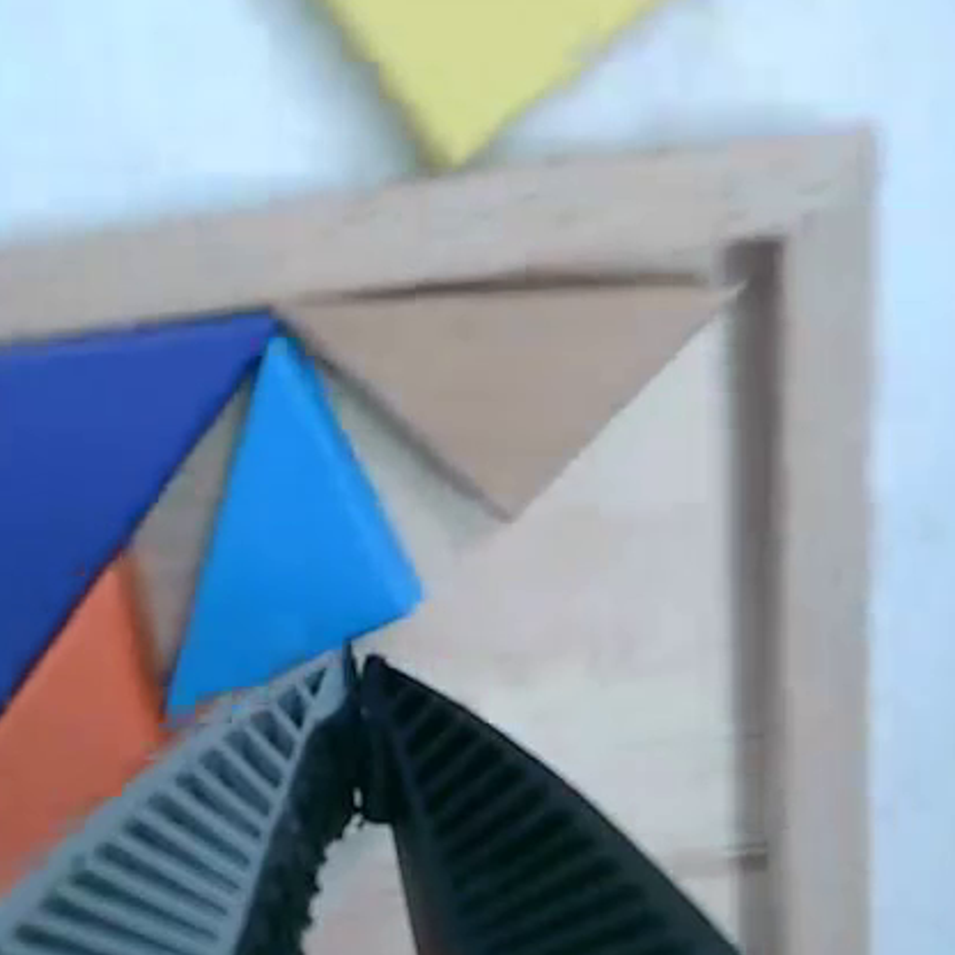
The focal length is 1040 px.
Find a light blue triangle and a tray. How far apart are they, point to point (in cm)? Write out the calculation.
Light blue triangle: pixel (283, 538), depth ≈ 11.5 cm
Tray: pixel (818, 529), depth ≈ 11.4 cm
Difference in the image plane ≈ 5.8 cm
Depth difference = 11.5 − 11.4 = 0.1 cm
Straight-line distance = √(difference in the image plane² + depth difference²) = √(5.8² + 0.1²) = 5.8 cm
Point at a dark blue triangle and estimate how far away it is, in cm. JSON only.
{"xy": [26, 467], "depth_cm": 11.2}
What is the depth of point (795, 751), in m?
0.123
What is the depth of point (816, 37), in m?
0.104
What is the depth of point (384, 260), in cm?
10.5
